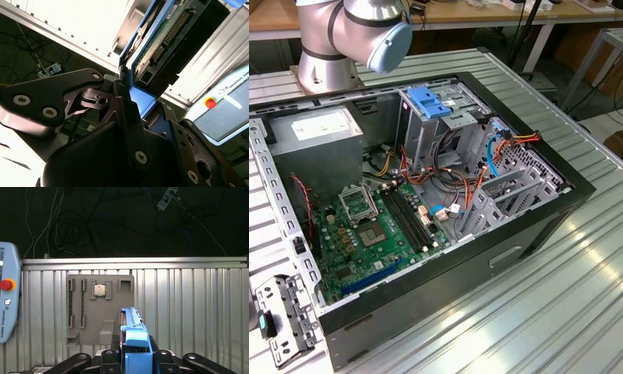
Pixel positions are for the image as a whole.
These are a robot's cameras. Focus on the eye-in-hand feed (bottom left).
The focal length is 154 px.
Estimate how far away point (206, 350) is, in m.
0.49
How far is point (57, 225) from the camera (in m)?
1.31
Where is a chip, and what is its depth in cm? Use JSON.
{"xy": [99, 290], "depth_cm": 46.3}
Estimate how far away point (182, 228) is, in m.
1.33
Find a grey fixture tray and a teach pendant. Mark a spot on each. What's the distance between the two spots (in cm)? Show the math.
Grey fixture tray: at (99, 311), depth ≈ 47.4 cm
Teach pendant: at (8, 296), depth ≈ 44.0 cm
Offset across the image ≈ 26.6 cm
Depth offset = 47.4 - 44.0 = 3.4 cm
Straight-line distance = √(offset across the image² + depth offset²) = √(26.6² + 3.4²) = 26.8 cm
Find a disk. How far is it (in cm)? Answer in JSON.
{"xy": [134, 337], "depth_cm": 12.6}
